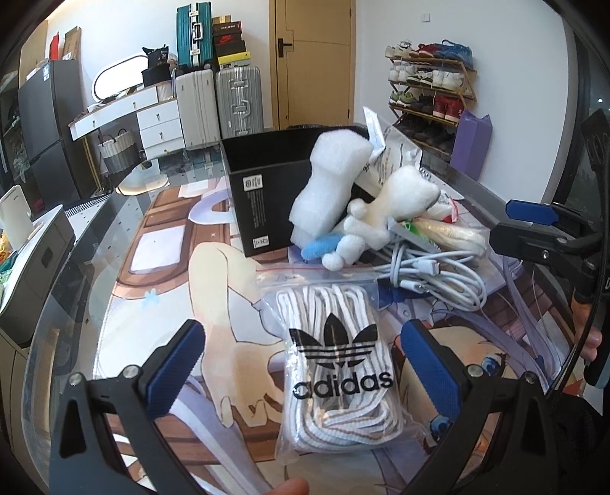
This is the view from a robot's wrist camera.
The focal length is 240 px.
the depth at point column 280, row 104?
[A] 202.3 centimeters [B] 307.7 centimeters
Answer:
A
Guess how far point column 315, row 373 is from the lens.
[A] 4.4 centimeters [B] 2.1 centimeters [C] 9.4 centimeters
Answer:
C
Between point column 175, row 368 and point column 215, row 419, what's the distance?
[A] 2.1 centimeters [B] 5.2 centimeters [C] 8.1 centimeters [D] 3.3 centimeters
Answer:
B
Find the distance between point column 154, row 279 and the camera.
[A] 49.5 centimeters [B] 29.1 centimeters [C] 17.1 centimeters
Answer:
C
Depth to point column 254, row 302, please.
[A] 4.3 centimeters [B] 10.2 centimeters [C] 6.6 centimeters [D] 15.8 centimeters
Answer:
D
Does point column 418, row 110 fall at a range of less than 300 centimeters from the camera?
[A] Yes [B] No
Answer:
A
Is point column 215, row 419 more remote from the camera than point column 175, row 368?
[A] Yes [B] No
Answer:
A
